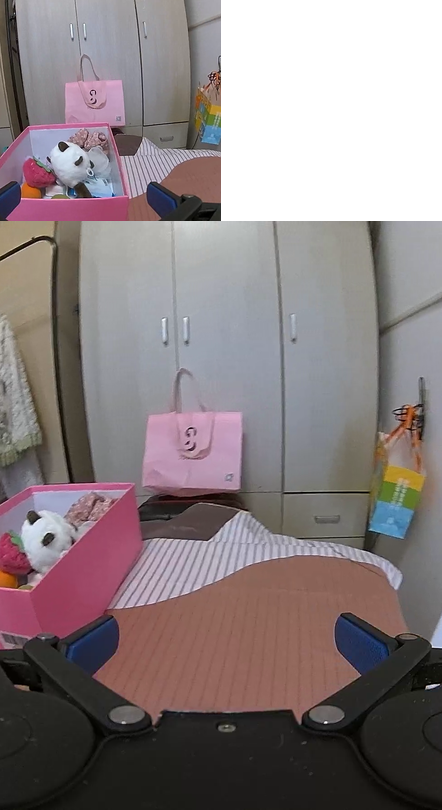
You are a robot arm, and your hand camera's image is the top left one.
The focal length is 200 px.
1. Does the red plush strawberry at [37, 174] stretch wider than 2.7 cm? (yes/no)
yes
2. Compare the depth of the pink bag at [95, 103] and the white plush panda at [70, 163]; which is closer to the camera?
the white plush panda
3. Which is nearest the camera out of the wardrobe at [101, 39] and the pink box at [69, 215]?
the pink box
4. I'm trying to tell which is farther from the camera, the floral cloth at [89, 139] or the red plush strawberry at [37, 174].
the floral cloth
